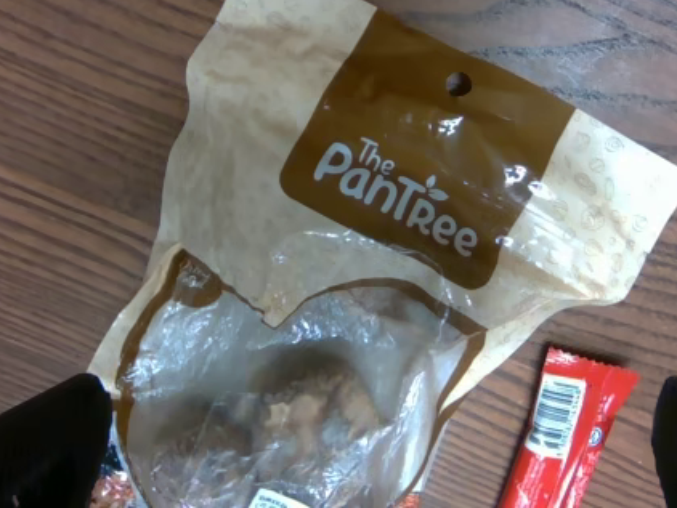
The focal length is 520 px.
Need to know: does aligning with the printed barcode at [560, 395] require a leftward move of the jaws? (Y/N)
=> N
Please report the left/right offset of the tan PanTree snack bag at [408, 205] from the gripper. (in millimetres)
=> right: 11 mm
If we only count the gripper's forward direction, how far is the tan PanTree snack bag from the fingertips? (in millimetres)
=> 70 mm
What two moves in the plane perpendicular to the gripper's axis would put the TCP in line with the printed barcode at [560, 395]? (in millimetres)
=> right: 68 mm and down: 68 mm
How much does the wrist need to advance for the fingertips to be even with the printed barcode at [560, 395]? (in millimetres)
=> 71 mm
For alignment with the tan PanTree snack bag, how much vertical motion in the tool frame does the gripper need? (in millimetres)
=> up: 8 mm
